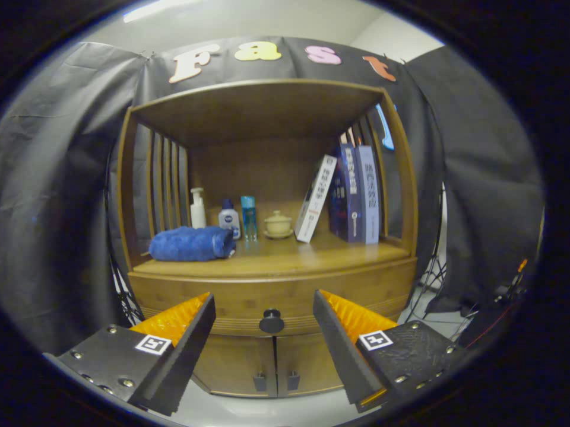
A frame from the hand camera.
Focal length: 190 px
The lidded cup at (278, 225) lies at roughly 53 centimeters from the camera.
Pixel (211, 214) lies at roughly 63 centimeters from the camera.
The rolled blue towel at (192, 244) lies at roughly 33 centimeters from the camera.
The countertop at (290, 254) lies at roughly 38 centimeters from the camera.
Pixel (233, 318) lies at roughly 27 centimeters from the camera.
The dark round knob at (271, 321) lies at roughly 24 centimeters from the camera.
